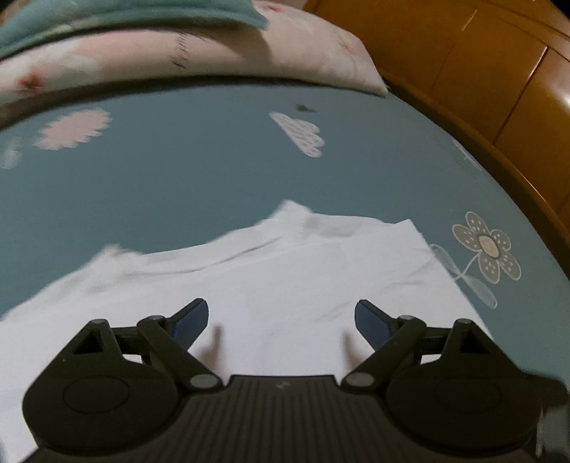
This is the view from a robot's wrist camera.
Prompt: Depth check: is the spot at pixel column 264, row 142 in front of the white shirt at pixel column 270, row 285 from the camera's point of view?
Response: no

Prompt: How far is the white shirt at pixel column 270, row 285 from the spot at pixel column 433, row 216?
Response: around 29.7 cm

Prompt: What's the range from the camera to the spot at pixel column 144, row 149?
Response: around 33.1 cm

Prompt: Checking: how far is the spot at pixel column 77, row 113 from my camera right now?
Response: around 36.4 cm

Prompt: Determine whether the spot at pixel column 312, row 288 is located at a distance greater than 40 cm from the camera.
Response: no

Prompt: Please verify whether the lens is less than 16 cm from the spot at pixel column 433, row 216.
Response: no

